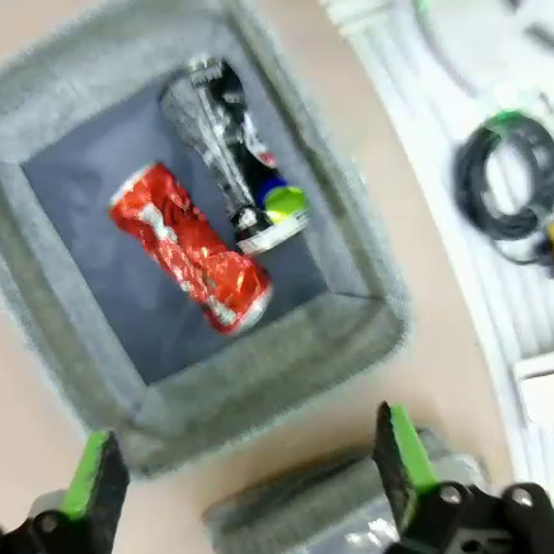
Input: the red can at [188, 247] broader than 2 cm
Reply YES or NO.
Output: YES
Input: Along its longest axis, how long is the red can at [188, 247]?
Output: 12.4 cm
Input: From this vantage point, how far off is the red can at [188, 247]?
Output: 29.9 cm
